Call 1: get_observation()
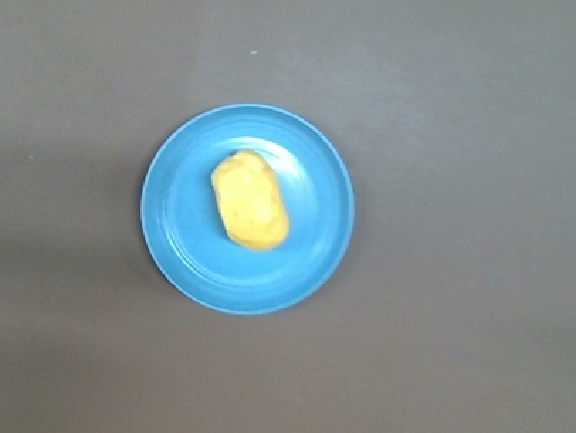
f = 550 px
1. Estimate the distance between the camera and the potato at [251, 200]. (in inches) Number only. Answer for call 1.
19
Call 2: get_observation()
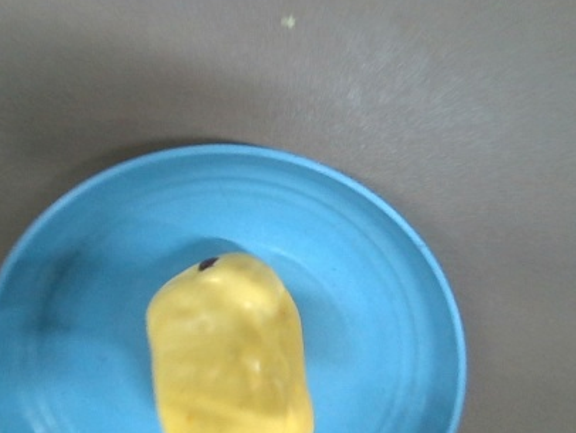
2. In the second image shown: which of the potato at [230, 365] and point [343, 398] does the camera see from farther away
point [343, 398]
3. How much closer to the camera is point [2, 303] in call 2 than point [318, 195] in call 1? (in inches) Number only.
13
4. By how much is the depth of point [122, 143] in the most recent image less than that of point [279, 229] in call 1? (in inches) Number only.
11
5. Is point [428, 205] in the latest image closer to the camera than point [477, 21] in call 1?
yes
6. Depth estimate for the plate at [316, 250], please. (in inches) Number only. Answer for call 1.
21
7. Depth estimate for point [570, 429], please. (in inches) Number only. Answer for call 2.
10
